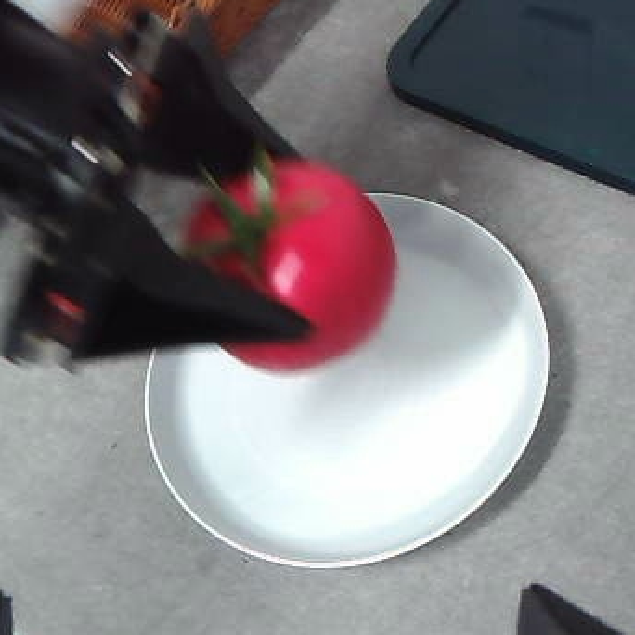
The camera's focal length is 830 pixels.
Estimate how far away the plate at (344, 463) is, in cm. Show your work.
Physical size ≈ 18.0 cm
Edges: (195, 519), (526, 279)
Apparent size = √((526 − 195)² + (519 − 279)²) = 409 px
Depth = focal length × physical size / apparent size = 830 × 18.0 / 409 = 36.5 cm
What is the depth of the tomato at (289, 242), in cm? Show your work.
Physical size ≈ 7.5 cm
Edges: (260, 163), (333, 358)
Apparent size = √((333 − 260)² + (358 − 163)²) = 208 px
Depth = focal length × physical size / apparent size = 830 × 7.5 / 208 = 29.9 cm
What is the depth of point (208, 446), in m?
0.399
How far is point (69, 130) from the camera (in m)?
0.247
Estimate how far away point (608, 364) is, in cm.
35.7
